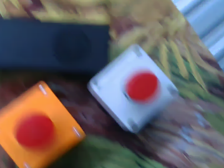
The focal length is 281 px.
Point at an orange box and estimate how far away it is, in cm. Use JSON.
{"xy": [35, 128], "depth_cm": 27.7}
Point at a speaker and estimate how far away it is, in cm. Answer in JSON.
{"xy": [38, 44], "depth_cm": 31.5}
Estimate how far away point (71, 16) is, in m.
0.372
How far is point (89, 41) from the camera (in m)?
0.320
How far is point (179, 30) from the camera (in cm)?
38.5
